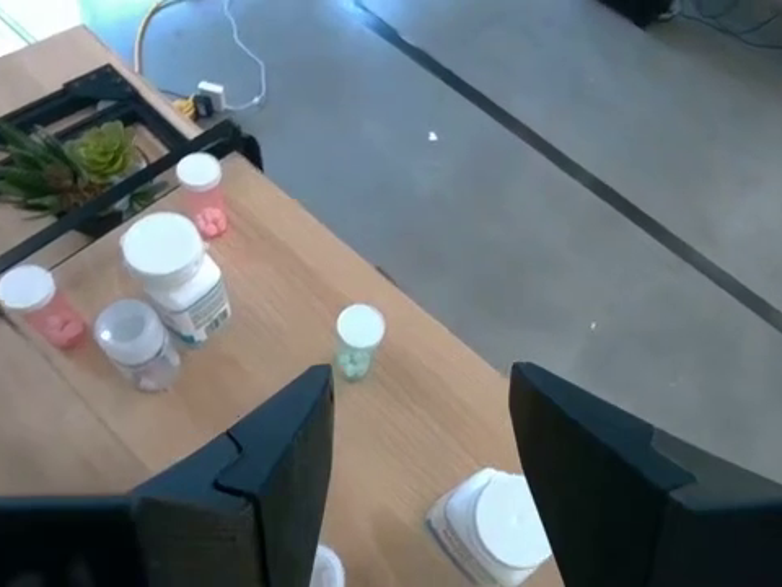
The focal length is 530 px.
- If the picture were mirrored horizontally, on which side of the pink vial at (28, 294) would the white jar at (176, 269) show up, right or left?
- left
- When the white jar at (176, 269) is pulled away from the pink vial at (28, 294), which side of the white jar at (176, 269) goes last, right or left?
- left
